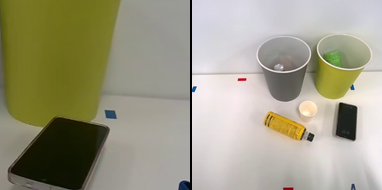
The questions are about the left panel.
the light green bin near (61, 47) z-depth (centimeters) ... 47
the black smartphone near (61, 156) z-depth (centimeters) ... 37
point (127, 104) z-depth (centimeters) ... 66
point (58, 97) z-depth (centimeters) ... 51
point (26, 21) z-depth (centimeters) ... 46
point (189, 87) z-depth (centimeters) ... 71
